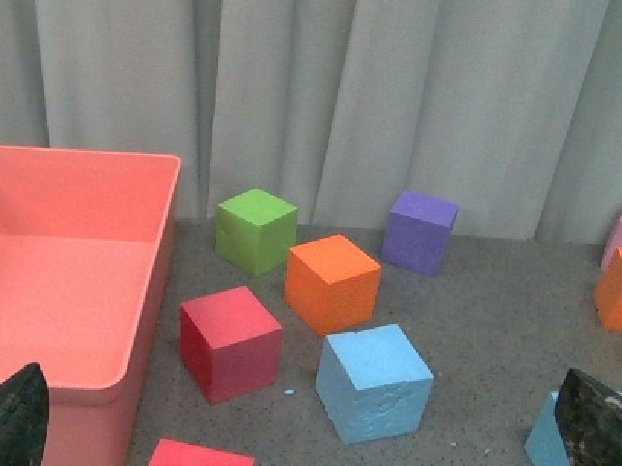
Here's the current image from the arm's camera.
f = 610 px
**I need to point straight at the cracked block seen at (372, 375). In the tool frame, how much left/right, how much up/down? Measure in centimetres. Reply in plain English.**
The in-plane displacement from the gripper axis to the cracked block seen at (372, 375) amounts to 8.3 cm right and 20.9 cm down.

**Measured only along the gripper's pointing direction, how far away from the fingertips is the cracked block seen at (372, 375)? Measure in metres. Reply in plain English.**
The forward distance from the fingertips along the tool axis to the cracked block seen at (372, 375) is 0.259 m.

